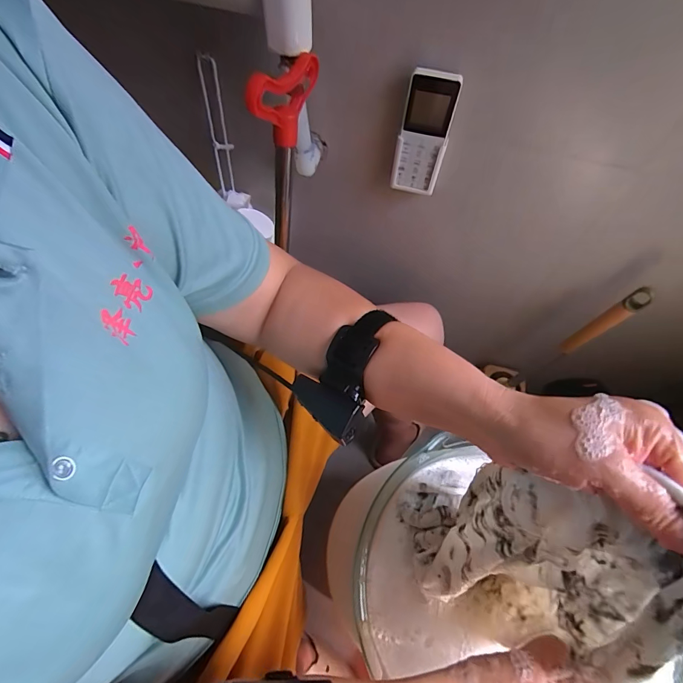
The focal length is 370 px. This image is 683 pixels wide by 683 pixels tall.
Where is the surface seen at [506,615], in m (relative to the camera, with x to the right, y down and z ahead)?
(0.174, 0.288, 0.395)

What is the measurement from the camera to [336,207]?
64.7 centimetres

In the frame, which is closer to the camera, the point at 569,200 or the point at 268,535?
the point at 268,535

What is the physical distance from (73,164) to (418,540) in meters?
0.483

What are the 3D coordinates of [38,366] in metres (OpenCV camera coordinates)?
(-0.128, 0.011, 0.158)

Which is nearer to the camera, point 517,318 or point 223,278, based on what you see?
point 223,278

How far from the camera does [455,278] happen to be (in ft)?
2.317

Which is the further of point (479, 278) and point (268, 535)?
point (479, 278)

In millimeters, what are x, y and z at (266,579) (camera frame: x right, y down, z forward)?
(-77, 246, 388)

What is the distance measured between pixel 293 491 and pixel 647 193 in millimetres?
568

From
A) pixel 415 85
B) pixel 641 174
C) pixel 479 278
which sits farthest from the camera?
pixel 479 278

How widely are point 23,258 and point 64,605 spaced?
0.169 metres

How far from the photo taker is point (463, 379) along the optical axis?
26.2 cm

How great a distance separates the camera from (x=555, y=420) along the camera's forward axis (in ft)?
0.734

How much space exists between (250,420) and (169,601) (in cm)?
17.5

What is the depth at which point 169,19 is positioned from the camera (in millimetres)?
405

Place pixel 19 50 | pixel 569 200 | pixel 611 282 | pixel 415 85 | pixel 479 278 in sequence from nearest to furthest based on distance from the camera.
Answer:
pixel 19 50 < pixel 415 85 < pixel 569 200 < pixel 611 282 < pixel 479 278

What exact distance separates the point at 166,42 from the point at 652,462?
0.591m

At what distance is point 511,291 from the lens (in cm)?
68.8

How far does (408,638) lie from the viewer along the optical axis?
0.418m

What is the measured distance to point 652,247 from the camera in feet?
1.707

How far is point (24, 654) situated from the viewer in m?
0.173

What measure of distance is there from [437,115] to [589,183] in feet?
0.711
